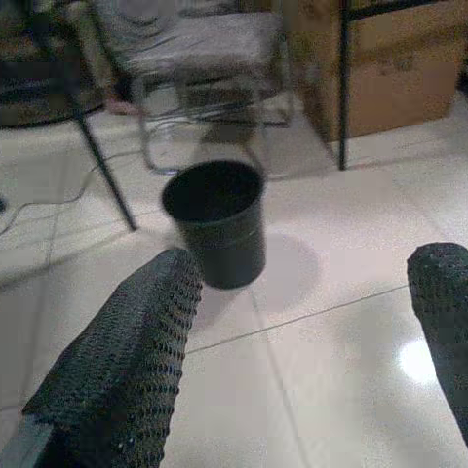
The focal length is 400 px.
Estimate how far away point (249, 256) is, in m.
0.966
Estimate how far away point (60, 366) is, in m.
0.063
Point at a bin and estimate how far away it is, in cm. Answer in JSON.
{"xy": [215, 222], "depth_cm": 85.0}
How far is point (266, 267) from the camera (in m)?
1.067
